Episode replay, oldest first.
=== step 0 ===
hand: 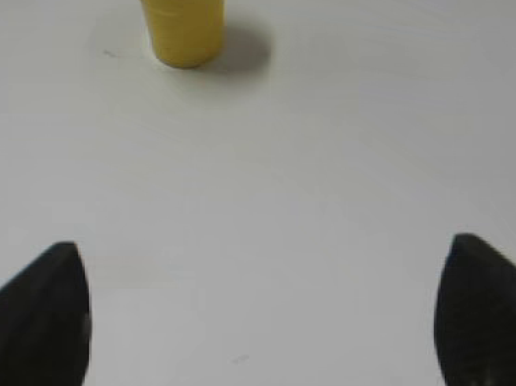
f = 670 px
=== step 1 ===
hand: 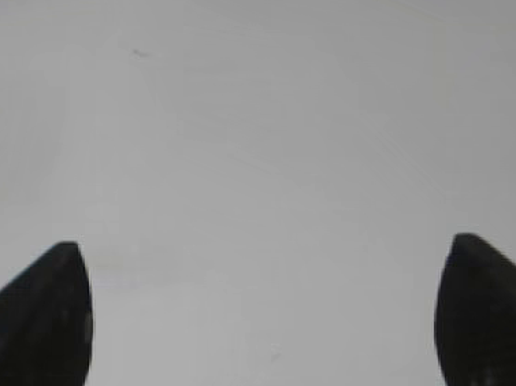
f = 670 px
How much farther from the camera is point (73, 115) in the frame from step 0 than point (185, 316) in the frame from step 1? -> 76 mm
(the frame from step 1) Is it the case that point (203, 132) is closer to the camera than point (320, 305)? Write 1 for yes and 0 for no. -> 0
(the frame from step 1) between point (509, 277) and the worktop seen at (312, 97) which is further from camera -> the worktop seen at (312, 97)
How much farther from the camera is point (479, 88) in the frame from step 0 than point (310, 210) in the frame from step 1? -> 57 mm
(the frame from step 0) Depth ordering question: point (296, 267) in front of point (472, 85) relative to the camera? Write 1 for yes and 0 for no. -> 1
